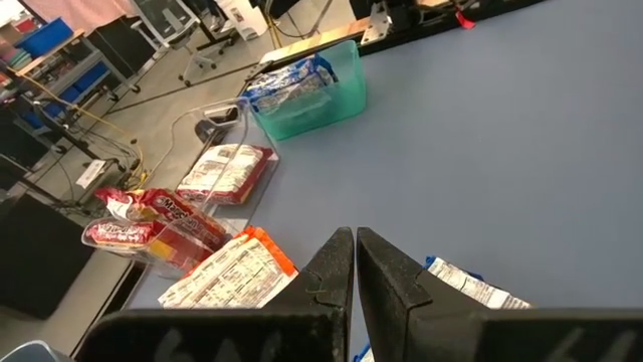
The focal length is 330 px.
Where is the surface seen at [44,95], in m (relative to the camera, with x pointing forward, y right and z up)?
(2.610, -2.268, 0.722)

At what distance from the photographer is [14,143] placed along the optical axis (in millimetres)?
3433

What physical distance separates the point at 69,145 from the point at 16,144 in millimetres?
459

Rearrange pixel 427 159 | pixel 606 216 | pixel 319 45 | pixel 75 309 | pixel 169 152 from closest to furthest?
pixel 606 216 < pixel 427 159 < pixel 319 45 < pixel 75 309 < pixel 169 152

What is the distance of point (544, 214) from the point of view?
0.927ft

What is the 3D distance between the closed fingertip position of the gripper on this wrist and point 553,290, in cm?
21.9

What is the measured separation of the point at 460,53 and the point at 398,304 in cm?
52.0

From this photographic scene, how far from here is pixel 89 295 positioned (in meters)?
1.97

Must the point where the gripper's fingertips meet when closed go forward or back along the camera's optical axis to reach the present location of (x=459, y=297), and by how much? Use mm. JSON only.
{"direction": "back", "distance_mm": 48}

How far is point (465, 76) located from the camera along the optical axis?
452 millimetres

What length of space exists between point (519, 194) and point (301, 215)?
0.24 meters

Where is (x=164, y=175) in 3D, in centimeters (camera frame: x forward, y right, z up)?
(256.6, -126.7, 6.8)

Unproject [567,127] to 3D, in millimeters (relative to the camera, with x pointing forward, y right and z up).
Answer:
(329, 248, 58)

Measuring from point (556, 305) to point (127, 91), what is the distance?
558.8cm

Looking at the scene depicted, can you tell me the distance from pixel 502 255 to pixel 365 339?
13.8cm

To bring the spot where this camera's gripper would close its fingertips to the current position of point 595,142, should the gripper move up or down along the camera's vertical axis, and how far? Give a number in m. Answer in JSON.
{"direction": "up", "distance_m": 0.059}

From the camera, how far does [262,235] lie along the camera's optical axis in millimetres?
338

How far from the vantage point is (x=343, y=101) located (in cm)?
49.4

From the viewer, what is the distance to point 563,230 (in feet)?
0.88

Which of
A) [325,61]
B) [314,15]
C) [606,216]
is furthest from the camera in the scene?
[314,15]

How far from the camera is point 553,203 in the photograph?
0.28 meters

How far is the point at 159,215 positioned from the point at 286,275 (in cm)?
17.0

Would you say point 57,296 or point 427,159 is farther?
point 57,296

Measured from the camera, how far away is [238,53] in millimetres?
3727

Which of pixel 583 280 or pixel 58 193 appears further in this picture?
pixel 58 193

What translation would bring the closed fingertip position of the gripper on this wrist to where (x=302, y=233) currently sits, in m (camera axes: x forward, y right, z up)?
(0.284, -0.036, -0.041)

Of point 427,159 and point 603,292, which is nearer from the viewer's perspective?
point 603,292
